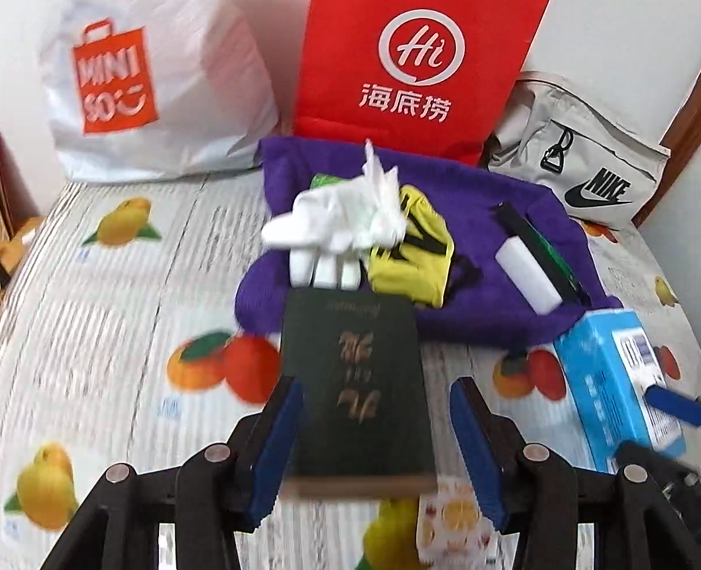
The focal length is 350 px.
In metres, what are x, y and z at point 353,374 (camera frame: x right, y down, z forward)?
(0.001, 0.046, 0.177)

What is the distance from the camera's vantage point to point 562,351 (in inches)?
10.94

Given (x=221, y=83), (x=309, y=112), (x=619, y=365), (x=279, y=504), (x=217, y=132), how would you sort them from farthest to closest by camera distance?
1. (x=309, y=112)
2. (x=217, y=132)
3. (x=221, y=83)
4. (x=619, y=365)
5. (x=279, y=504)

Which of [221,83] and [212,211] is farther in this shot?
[212,211]

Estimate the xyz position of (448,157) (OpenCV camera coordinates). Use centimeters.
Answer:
(11.3, -15.2, 38.7)

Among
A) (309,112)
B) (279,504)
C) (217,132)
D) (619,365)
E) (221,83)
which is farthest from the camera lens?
(309,112)

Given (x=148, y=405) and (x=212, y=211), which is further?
(x=212, y=211)

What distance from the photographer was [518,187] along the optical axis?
15.59 inches

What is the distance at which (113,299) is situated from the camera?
23.7 cm

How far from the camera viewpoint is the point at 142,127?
0.792ft

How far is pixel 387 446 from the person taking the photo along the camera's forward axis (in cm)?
15.7

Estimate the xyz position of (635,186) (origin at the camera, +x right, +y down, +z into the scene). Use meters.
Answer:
(0.434, -0.158, 0.397)

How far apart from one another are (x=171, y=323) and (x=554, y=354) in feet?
1.083

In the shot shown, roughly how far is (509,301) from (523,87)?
27.8 centimetres

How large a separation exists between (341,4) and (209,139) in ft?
0.579

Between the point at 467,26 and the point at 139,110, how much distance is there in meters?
0.305

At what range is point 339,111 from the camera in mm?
345

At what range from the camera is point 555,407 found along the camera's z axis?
9.99 inches

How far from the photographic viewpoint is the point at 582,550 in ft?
0.566

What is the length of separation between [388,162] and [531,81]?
217mm

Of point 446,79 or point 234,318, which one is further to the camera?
point 446,79

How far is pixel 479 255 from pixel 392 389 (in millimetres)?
214

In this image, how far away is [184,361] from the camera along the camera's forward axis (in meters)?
0.223
